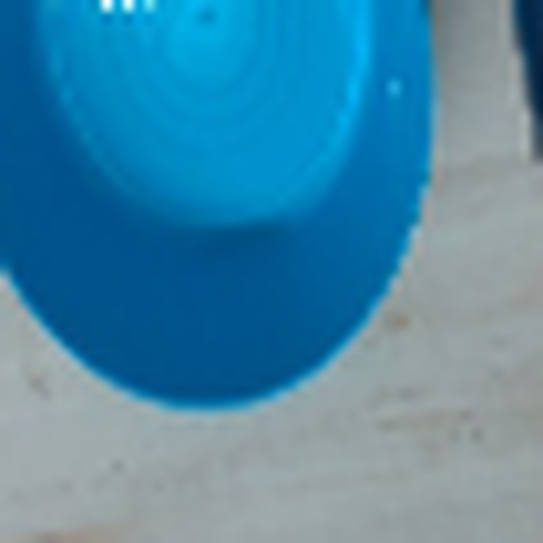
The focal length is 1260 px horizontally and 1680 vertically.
Query: If you measured from the camera, would the surface at (5,476) or the blue bowl at pixel (189,66) be closer?
Result: blue bowl at pixel (189,66)
Query: Depth of the surface at (486,332) from the viewer in inches? Just the number.
Result: 14.1
Query: How far does the surface at (199,291) lie from the point of view of this shot in inches? Just the number.
Result: 13.2
Query: For this image, determine the depth of the surface at (76,179). Answer in inches. Just the number.
Result: 13.3
Query: Say the depth of the surface at (322,281). Answer in inches. Just the number.
Result: 12.7
Query: how far apart the surface at (199,291) and the blue bowl at pixel (189,66)
Answer in inches. Just the number.
Result: 1.7
